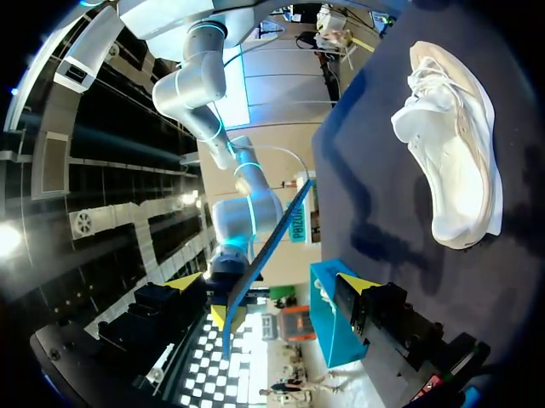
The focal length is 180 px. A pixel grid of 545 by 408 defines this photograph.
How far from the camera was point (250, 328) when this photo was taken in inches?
224.18

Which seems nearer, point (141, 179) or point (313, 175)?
point (313, 175)

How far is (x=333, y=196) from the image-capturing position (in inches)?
31.02

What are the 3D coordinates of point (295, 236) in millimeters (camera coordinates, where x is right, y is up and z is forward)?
(257, -305, 1900)

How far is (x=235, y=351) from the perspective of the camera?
5.103m

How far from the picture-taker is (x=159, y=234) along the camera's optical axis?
5010mm

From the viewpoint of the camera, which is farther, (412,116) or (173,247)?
(173,247)

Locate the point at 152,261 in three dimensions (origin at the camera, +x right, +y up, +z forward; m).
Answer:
(-3.633, -1.626, 4.459)

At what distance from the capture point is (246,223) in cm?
43.4

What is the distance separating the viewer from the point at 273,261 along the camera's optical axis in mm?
2647

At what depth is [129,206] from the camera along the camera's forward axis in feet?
12.521

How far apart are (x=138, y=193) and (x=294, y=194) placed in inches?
181.23

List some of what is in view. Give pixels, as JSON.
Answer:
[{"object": "insole", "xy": [271, 242]}]

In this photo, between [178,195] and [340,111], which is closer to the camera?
[340,111]

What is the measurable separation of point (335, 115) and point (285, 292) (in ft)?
18.690

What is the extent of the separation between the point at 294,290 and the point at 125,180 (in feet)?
20.547

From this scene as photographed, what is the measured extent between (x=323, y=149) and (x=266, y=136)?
1378 mm

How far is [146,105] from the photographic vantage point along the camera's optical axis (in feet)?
13.467
